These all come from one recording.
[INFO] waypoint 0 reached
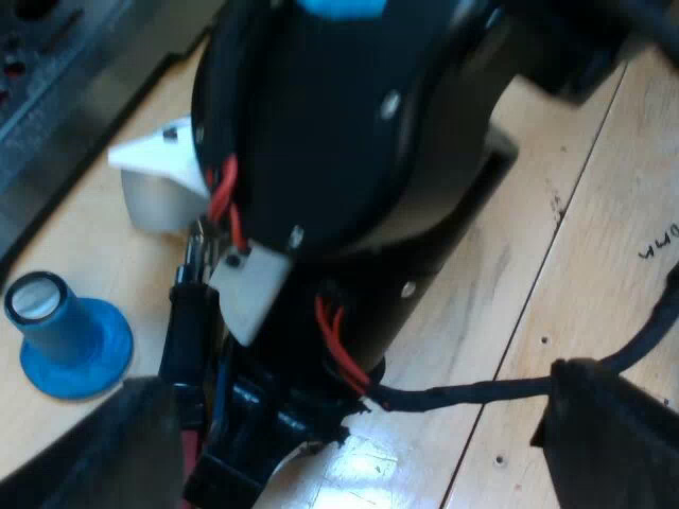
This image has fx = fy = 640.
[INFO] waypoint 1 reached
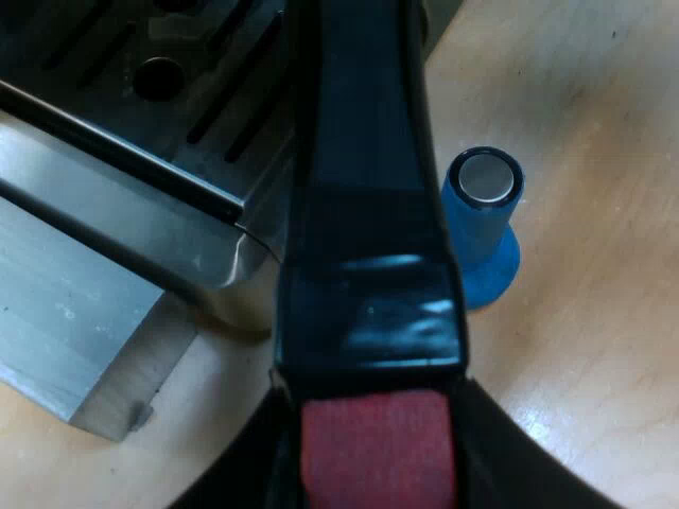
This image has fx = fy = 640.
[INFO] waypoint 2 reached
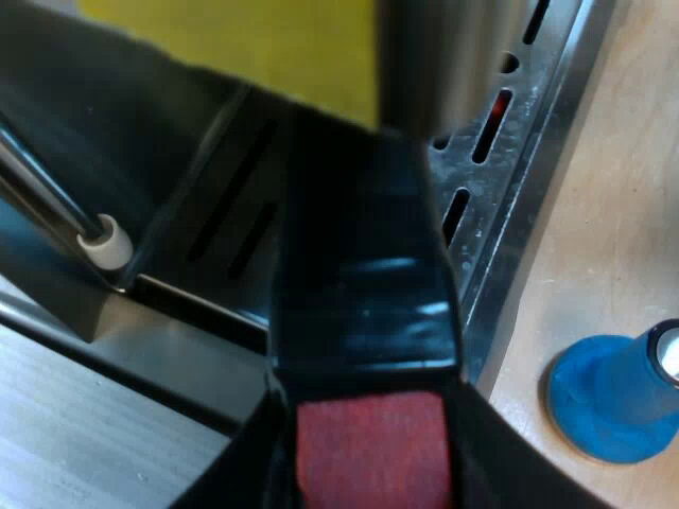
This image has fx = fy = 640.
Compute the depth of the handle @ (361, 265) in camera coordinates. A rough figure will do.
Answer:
98 mm
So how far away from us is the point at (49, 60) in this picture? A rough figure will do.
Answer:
166 mm
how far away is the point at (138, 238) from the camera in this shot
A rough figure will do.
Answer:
228 mm
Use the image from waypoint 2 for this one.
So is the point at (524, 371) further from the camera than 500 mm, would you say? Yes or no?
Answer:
No
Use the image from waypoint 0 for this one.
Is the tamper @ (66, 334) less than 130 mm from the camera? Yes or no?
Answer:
No
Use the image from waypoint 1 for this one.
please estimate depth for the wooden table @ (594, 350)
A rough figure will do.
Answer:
261 mm
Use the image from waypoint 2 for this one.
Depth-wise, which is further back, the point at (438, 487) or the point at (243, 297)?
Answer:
The point at (243, 297)
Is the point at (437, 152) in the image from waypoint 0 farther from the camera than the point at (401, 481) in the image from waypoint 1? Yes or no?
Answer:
Yes
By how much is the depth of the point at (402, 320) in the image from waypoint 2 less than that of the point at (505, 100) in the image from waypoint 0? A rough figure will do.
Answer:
323 mm
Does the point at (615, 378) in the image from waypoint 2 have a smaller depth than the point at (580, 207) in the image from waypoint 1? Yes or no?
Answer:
Yes
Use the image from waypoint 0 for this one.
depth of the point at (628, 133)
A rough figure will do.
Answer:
415 mm
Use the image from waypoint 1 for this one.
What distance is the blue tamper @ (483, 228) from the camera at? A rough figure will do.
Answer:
220 mm
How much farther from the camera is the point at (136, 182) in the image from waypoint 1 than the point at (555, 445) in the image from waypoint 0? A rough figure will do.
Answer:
118 mm
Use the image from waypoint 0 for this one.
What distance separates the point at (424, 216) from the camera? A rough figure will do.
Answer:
168 mm
